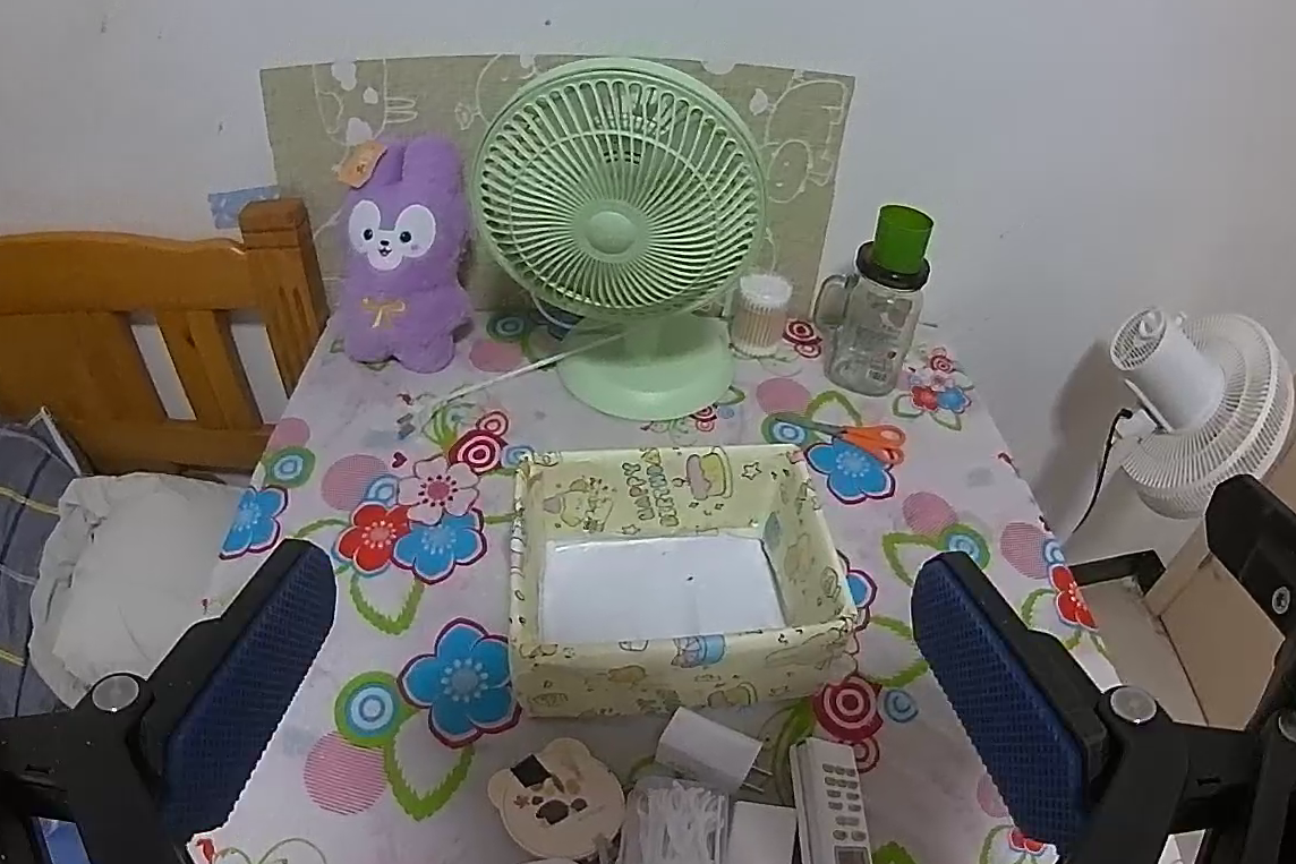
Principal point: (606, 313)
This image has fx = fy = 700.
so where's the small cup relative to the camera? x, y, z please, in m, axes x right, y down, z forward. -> (0.144, -0.032, 0.701)
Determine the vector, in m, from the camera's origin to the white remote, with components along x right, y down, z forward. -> (0.122, 0.273, 0.311)
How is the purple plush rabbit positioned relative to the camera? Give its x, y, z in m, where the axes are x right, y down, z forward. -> (-0.206, -0.073, 0.633)
